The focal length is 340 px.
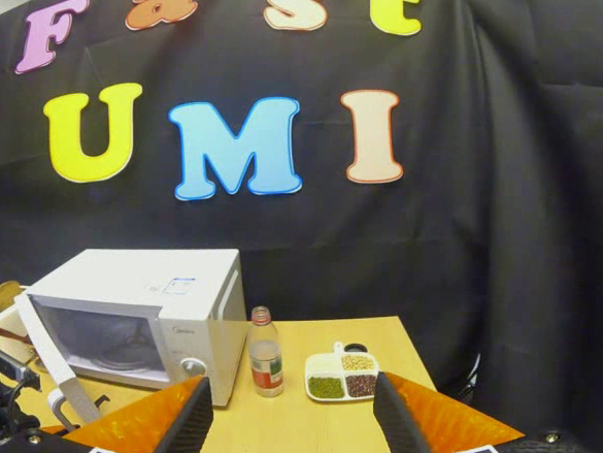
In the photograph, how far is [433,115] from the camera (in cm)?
81.6

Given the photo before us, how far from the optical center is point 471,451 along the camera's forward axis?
2.54 inches

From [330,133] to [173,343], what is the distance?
651 millimetres

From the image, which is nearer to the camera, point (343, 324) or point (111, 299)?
point (111, 299)

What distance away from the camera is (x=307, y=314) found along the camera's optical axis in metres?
0.88

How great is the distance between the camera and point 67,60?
68.3 cm

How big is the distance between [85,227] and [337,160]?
726 millimetres

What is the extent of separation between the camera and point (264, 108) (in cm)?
78.8

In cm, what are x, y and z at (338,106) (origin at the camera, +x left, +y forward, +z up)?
(-9.7, 80.2, 35.2)

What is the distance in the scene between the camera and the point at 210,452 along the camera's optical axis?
40.7cm

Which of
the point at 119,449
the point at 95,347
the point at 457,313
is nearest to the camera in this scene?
the point at 119,449

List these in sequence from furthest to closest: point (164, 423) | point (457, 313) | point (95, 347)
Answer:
point (457, 313), point (95, 347), point (164, 423)

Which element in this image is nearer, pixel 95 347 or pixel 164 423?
pixel 164 423

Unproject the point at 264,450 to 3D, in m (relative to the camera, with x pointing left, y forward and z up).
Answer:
(0.058, 0.417, -0.408)

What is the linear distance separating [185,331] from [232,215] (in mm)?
437

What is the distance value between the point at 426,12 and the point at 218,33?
62.9 cm

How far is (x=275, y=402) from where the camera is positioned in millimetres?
534

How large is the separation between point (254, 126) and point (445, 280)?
713mm

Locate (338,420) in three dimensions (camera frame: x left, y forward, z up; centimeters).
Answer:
(-6.7, 48.2, -38.1)

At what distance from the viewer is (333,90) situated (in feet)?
2.61

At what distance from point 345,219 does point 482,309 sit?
533 millimetres

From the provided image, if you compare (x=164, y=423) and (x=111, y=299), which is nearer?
(x=164, y=423)

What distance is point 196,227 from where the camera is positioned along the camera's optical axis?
0.83 m
